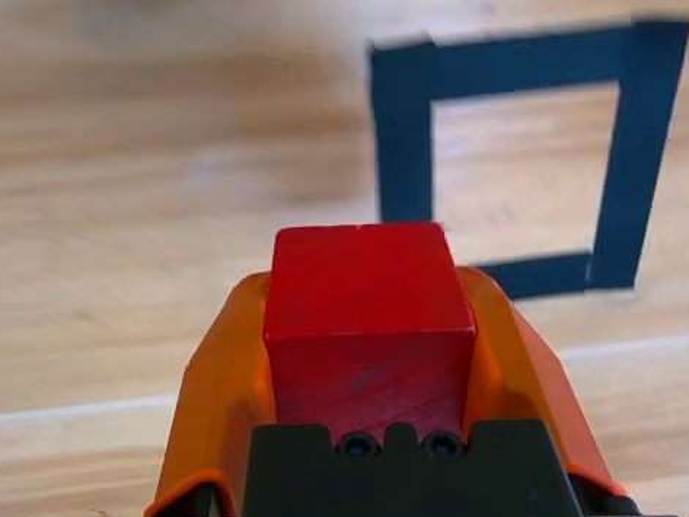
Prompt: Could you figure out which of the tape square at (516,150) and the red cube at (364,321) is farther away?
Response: the tape square

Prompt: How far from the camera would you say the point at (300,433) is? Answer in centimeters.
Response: 7.7 cm

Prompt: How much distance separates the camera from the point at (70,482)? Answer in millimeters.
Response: 255 mm

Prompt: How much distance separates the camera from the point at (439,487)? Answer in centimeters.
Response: 6.6 cm

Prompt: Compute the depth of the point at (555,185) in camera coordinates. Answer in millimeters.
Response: 206 mm

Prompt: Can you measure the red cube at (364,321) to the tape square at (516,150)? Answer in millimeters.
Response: 115 mm

